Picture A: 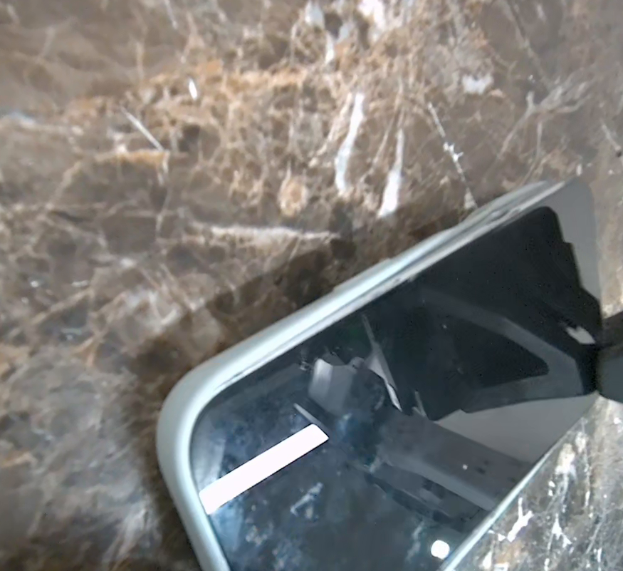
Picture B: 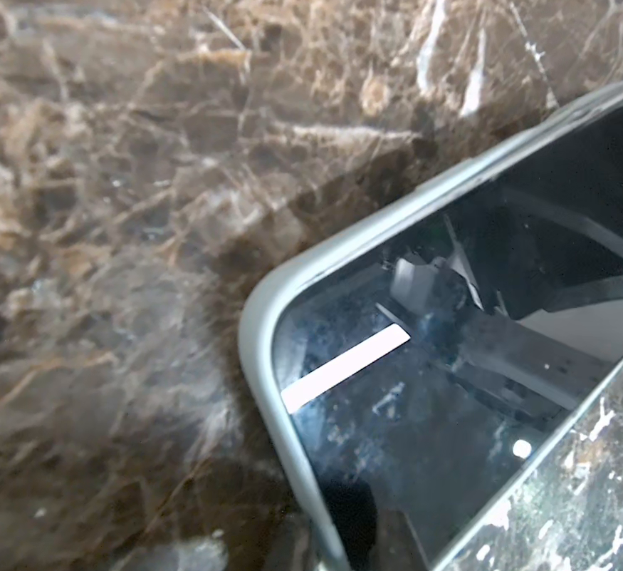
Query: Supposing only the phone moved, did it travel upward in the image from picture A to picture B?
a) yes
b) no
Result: a
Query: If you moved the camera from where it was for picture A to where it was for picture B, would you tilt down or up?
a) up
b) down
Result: b
